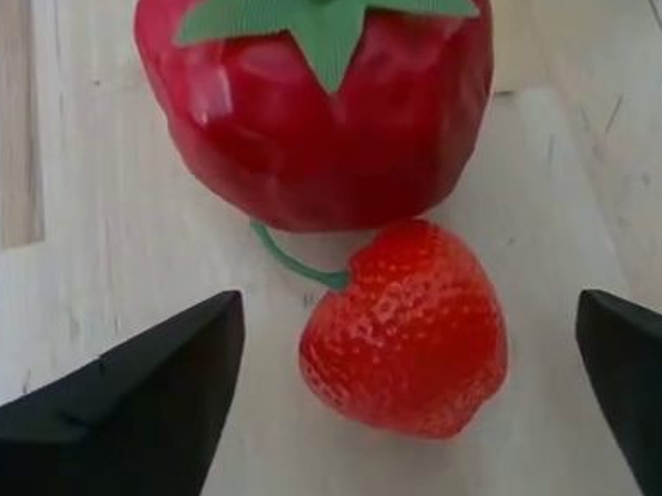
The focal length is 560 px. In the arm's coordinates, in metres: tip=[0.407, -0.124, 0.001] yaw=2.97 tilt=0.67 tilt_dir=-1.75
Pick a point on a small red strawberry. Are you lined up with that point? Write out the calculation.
Small red strawberry: at (406, 329)
Where the gripper would land if lowered straight down: (415, 310)
Offset right in the picture: about -0.003 m
Offset up in the picture: about -0.006 m
Picture right, in the arm's axes = (cos(yaw), sin(yaw)) = (cos(2.97), sin(2.97)) = (-0.985, 0.171)
Picture up, in the arm's axes = (-sin(yaw), cos(yaw)) = (-0.171, -0.985)
Move = offset right * picture right + offset up * picture up = -0.003 * (-0.985, 0.171) + (-0.006) * (-0.171, -0.985) = (0.004, 0.005) m
New position = tip + move = (0.407, -0.124) + (0.004, 0.005) = (0.411, -0.119) m
Distance to move = sqrt(0.004^2 + 0.005^2) = 0.006 m
Lined up (within 0.02 m)? 0.006 < 0.02, so yes
